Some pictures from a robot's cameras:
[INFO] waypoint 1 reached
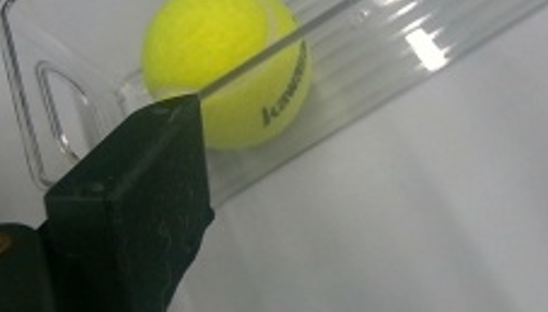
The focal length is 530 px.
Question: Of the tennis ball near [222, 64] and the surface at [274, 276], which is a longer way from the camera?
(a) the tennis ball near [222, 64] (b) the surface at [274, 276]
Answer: b

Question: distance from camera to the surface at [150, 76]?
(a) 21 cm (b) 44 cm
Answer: a

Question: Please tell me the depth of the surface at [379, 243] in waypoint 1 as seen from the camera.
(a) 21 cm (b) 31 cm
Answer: a

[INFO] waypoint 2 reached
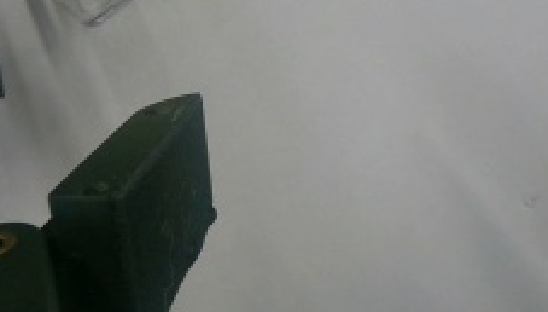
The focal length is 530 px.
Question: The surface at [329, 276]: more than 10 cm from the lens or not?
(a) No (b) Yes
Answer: b

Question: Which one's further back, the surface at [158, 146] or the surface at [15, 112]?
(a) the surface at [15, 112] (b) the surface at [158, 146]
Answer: a

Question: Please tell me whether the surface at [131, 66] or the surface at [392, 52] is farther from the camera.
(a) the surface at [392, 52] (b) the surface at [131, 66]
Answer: b

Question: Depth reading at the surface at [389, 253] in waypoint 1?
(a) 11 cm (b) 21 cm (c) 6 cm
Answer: b

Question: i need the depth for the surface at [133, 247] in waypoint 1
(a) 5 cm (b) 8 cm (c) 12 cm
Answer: b

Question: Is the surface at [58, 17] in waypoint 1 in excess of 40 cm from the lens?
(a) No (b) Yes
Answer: a

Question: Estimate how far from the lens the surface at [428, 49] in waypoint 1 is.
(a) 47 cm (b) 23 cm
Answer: b

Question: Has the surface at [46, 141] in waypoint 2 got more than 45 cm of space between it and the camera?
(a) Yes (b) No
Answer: b

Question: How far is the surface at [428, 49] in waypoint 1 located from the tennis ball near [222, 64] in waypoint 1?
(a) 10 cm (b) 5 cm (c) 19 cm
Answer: a

